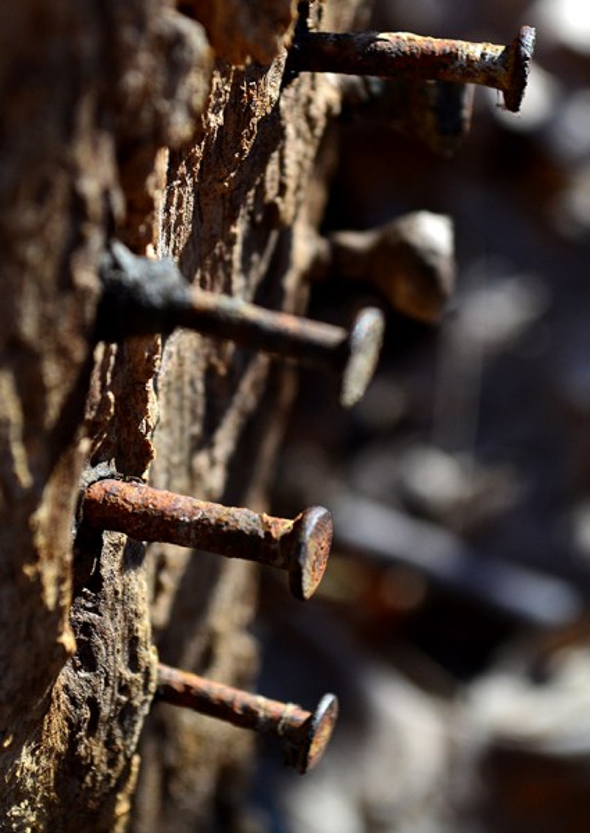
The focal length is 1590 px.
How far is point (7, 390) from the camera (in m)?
0.13
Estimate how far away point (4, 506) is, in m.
0.13
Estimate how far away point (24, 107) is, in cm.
12.1
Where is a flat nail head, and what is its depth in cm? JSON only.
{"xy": [361, 354], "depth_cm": 14.8}
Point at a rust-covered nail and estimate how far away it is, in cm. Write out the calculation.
Pixel: (232, 320)
Edges: (104, 286), (376, 358)
Apparent size = √((376 - 104)² + (358 - 286)²) = 281 px
True size ≈ 2.5 cm
Distance = focal length × true size / apparent size = 1590 × 2.5 / 281 = 14.1 cm
